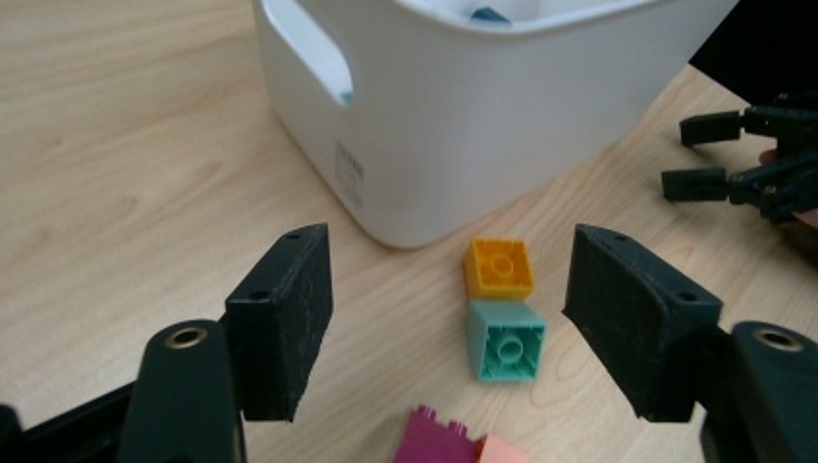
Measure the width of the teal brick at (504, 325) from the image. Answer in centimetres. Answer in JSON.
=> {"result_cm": 3.7}
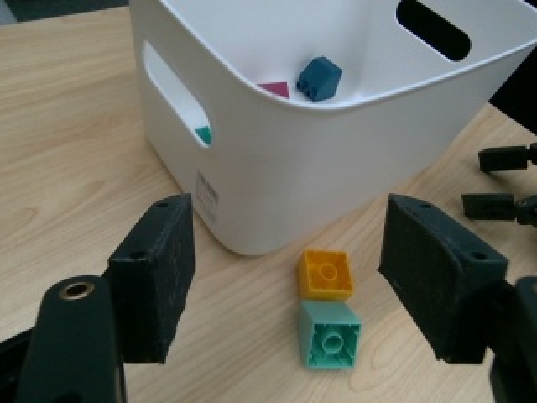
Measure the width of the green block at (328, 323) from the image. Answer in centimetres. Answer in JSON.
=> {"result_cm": 3.7}
